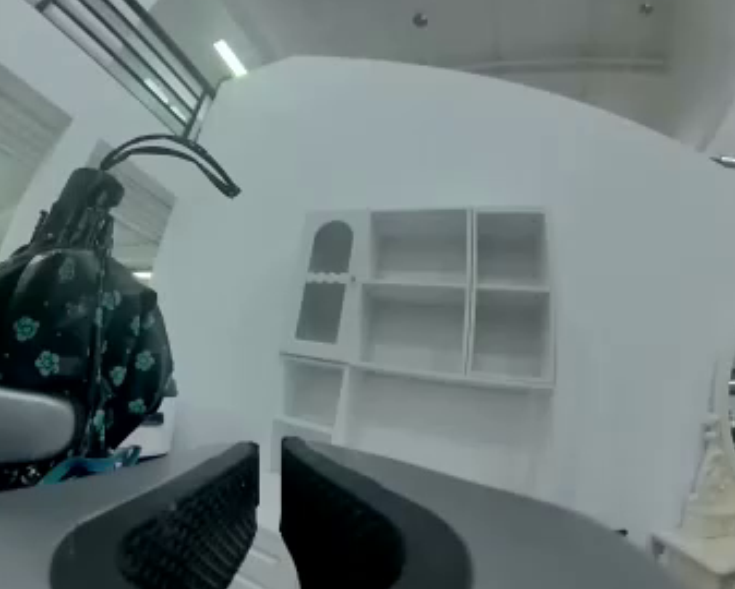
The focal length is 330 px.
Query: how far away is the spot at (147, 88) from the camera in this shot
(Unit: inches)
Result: 85.5 in
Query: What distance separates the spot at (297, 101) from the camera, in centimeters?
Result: 224.3 cm
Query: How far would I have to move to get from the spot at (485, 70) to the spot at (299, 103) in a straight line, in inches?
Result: 109.0 in
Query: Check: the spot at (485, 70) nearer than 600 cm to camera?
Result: yes
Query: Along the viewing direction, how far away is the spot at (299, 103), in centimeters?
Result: 222.0 cm
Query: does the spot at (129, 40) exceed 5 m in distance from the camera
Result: no
